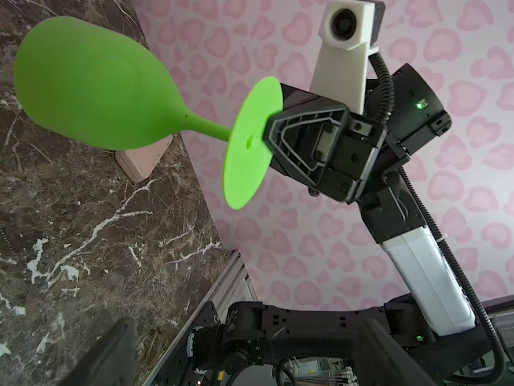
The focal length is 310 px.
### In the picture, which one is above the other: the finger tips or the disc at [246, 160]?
The disc at [246, 160] appears above the finger tips in the picture.

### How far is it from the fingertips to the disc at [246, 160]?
The gap from the gripper tips to the disc at [246, 160] is around 96 mm.

